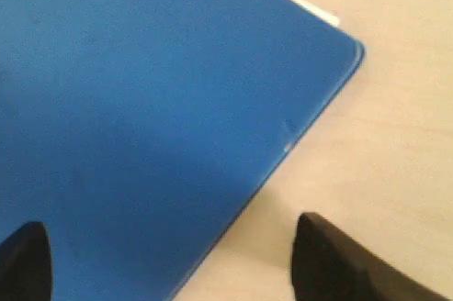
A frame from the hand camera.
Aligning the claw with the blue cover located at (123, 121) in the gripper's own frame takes 1.5 cm to the left and 2.6 cm up.
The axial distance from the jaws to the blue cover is 3.4 cm.
